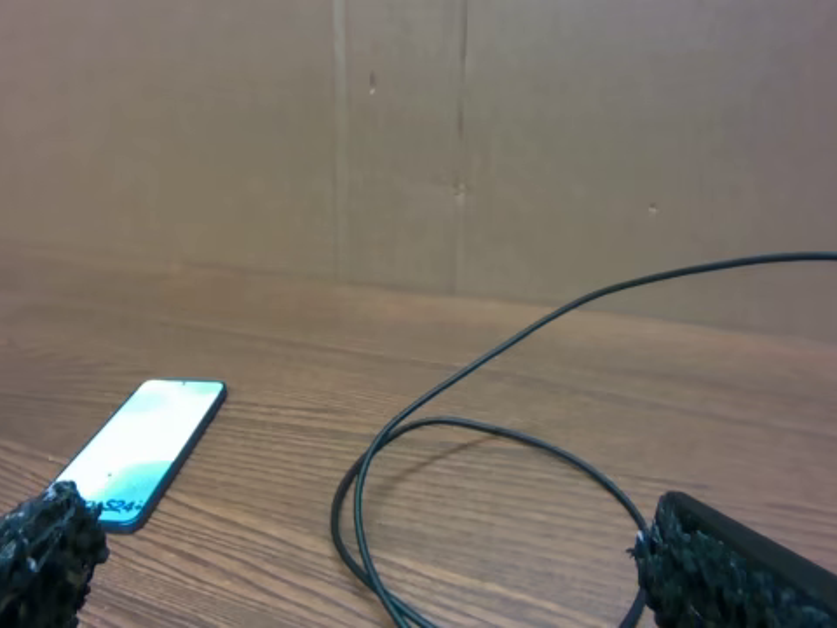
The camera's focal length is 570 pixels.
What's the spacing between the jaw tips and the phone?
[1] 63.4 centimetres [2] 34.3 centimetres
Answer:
[2]
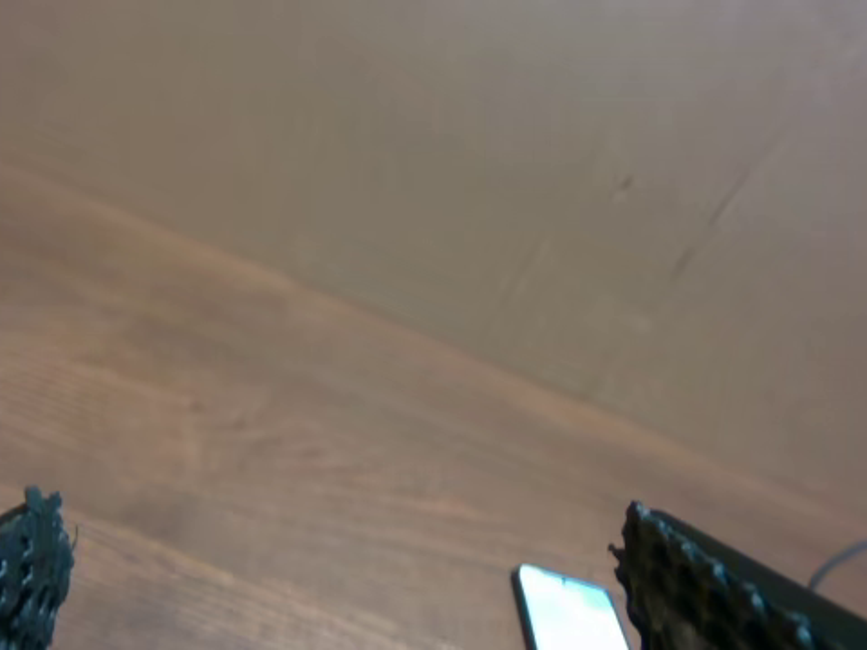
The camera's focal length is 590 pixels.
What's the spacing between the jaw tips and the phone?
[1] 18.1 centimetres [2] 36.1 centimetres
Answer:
[2]
